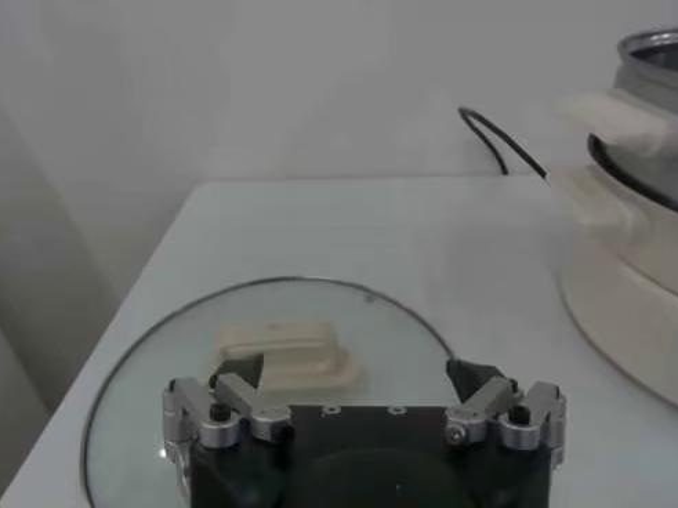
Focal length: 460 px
Input: How far away from the viewer does the surface at 272,140 sit? Roughly is fine.
Output: about 0.63 meters
Input: How far away from the viewer does the surface at 133,359 sit? Roughly is fine.
Output: about 0.37 meters
Input: How far does the camera sit from the surface at 17,421? Roughly is fine.
Output: about 0.69 meters
Input: What's the length of the vector from the surface at 272,140 to the surface at 17,421? Roughly is fine.
Output: about 0.59 meters
Input: Compute the norm of the vector from the surface at 597,253 to the surface at 528,280. Roughly is fine.
Output: about 0.10 meters
Input: Estimate depth: the surface at 424,377. Roughly is fine.
Output: about 0.36 meters
Input: Checking: how far is the surface at 528,280 from my camera right now? Roughly is fine.
Output: about 0.46 meters
